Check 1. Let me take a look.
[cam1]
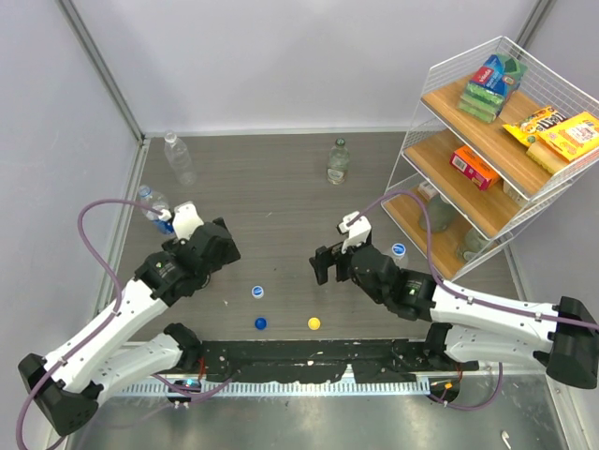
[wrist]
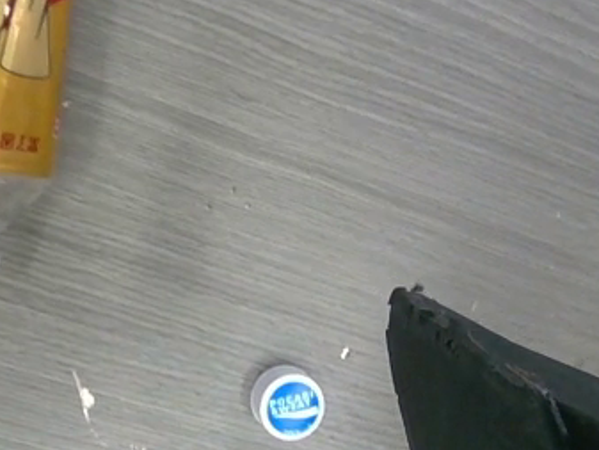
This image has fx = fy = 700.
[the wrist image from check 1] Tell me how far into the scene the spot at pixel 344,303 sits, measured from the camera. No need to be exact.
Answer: 33 cm.
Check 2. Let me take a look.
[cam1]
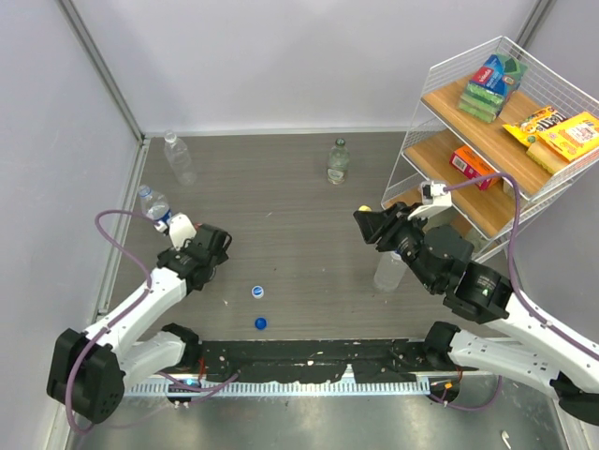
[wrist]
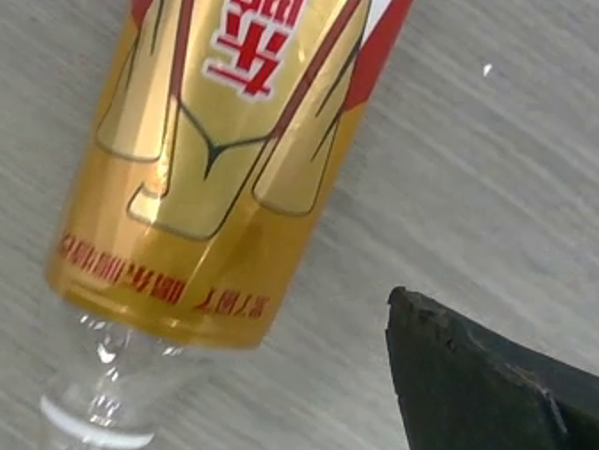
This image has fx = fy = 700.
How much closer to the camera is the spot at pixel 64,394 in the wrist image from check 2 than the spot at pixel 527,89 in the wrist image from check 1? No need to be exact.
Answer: 19 cm.
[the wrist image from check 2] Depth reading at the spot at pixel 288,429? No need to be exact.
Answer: 22 cm.
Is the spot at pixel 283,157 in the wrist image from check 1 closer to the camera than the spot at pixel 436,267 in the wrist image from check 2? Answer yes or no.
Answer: No.
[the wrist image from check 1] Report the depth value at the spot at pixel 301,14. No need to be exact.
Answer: 31 cm.
